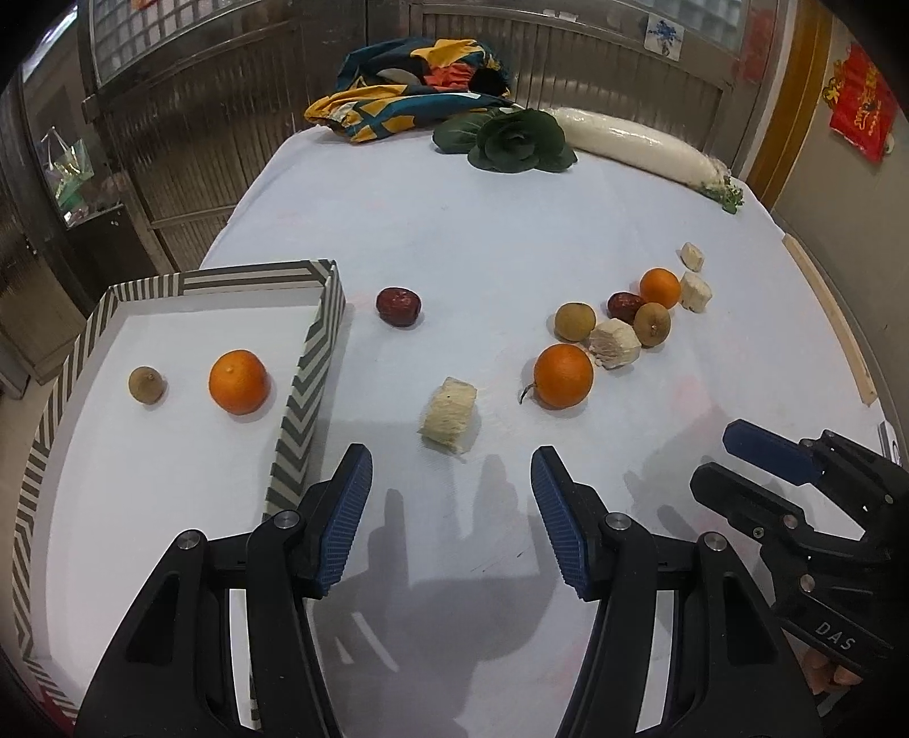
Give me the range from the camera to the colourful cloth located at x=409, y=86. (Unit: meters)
0.36 meters
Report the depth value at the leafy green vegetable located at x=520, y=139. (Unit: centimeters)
34 centimeters
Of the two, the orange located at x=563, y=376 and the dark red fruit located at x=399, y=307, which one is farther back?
the dark red fruit
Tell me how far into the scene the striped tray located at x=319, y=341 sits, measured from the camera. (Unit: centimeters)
17 centimeters
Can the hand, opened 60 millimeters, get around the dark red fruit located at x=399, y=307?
yes
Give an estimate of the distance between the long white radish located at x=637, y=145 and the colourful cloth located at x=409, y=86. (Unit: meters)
0.33 meters
